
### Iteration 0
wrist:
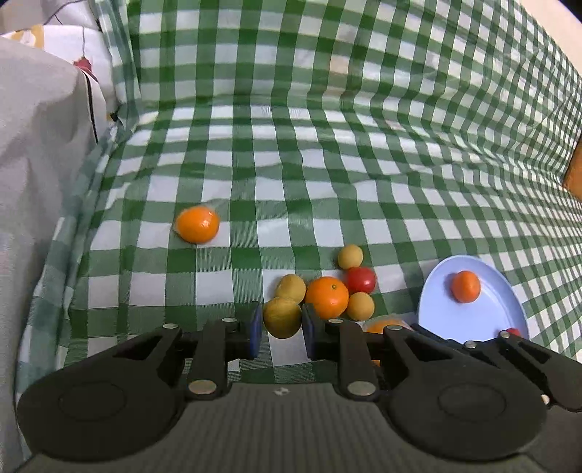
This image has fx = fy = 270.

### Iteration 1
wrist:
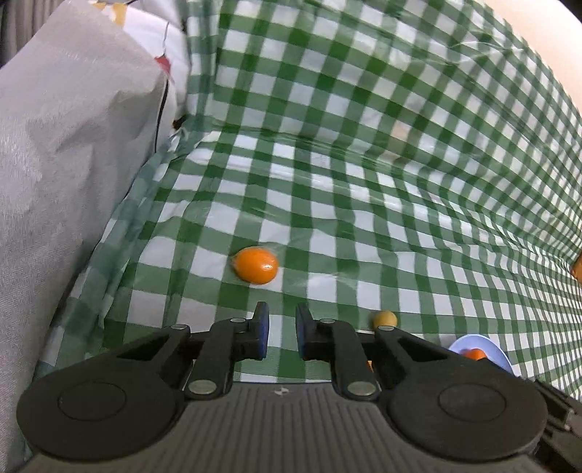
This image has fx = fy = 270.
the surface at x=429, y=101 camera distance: 36.2 centimeters
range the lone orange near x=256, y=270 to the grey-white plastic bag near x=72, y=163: 18.4 centimeters
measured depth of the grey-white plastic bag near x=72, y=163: 15.1 centimeters
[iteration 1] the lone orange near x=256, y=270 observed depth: 24.5 centimeters
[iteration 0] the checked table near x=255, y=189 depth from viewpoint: 29.5 centimeters
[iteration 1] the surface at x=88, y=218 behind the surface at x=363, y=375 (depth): 11.6 centimeters
